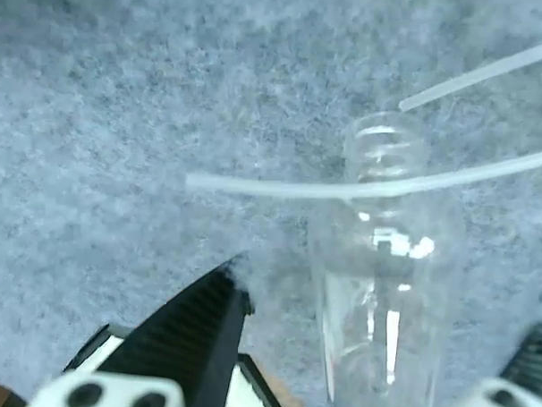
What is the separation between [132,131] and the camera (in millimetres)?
133

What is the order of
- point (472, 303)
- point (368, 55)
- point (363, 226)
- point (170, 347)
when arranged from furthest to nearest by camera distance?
1. point (472, 303)
2. point (363, 226)
3. point (368, 55)
4. point (170, 347)

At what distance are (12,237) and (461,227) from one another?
0.17 meters

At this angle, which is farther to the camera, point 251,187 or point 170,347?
point 251,187

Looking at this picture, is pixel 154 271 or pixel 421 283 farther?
pixel 154 271

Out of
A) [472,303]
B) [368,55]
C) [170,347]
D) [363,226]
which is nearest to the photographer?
[170,347]

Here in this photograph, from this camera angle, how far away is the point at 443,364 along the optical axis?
0.571 ft

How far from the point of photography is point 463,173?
13.0 cm

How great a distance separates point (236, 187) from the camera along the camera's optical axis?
141 millimetres

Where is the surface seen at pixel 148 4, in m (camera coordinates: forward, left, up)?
(0.111, 0.034, 0.055)

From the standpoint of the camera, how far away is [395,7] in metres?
0.11

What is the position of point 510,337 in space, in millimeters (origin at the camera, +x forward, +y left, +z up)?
(167, -98, -55)

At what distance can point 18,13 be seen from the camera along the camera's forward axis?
0.378ft

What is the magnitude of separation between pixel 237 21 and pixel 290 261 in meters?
0.09

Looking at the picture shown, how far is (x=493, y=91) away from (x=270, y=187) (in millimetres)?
72

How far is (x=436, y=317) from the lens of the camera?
0.506 ft

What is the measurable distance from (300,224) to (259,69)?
57 mm

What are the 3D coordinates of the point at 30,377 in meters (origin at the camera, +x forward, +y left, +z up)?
(0.221, 0.132, -0.096)

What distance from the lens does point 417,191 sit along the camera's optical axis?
5.24 inches

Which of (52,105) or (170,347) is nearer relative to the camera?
(170,347)

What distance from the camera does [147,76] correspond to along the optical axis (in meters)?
0.12

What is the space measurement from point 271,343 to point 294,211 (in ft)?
0.24

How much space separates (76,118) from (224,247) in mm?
69
